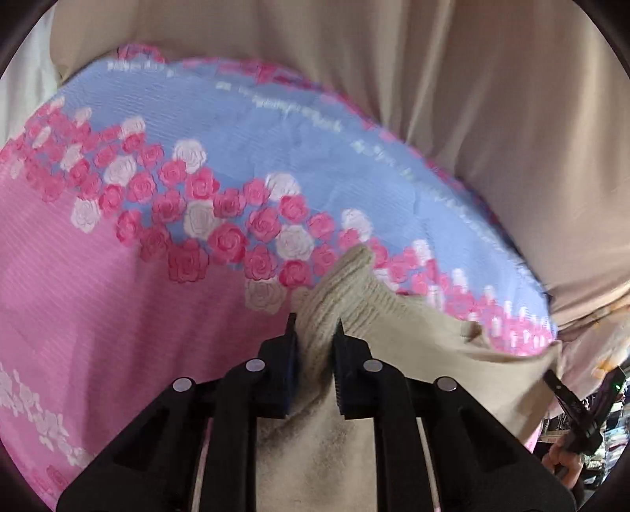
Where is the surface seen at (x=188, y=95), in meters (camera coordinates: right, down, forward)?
(-0.150, -0.195, 0.213)

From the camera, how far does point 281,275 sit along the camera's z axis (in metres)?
0.199

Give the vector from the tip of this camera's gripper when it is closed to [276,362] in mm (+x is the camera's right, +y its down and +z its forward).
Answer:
(-13, 2, -50)

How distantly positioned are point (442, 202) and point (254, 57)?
1.272ft

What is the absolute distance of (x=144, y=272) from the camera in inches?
5.96

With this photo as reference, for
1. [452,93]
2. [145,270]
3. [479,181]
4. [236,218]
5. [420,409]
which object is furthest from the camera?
[479,181]

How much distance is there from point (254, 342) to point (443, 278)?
0.818ft

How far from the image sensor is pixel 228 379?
6.9 centimetres

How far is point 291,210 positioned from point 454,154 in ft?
1.143

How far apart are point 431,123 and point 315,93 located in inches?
7.92

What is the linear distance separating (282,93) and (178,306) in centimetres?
29.3

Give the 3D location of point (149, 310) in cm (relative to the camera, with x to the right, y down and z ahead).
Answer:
(-12.0, 3.8, 14.5)

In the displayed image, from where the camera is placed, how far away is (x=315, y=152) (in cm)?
26.0

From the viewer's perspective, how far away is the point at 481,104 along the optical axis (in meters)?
0.235

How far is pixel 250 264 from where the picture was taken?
0.625ft

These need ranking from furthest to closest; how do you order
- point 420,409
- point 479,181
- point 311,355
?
1. point 479,181
2. point 311,355
3. point 420,409

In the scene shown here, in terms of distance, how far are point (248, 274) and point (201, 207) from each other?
7.0cm

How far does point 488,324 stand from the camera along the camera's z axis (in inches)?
12.34

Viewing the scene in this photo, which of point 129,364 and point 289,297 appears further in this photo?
point 289,297

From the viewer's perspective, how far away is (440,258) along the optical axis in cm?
29.6

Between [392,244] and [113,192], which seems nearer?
[113,192]

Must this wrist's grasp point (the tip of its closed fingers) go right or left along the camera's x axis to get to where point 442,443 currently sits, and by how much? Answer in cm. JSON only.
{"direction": "right", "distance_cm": 3.6}

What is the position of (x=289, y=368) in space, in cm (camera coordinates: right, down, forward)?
(-0.8, 3.8, 7.8)

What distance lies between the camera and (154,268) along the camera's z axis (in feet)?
0.512

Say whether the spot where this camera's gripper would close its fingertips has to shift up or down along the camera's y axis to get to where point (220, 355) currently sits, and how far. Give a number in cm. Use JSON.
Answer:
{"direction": "down", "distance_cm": 3.6}

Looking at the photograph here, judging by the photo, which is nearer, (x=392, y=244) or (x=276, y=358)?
(x=276, y=358)

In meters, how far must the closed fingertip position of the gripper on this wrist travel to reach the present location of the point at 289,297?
0.068
